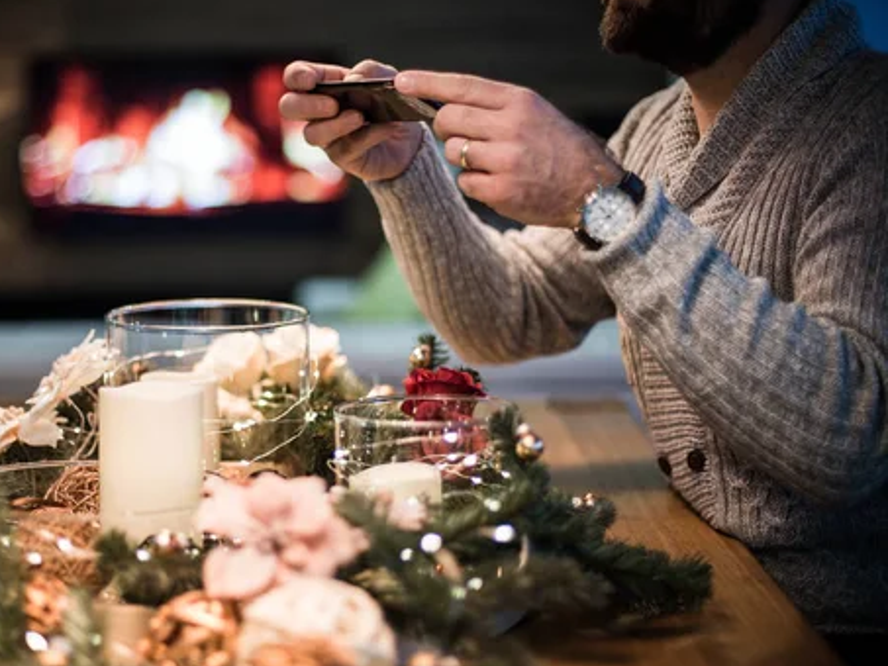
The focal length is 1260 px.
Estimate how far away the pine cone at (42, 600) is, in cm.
73.2
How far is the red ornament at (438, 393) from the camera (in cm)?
104.7
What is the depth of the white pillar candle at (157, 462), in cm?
82.4
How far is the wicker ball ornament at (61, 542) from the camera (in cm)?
77.5
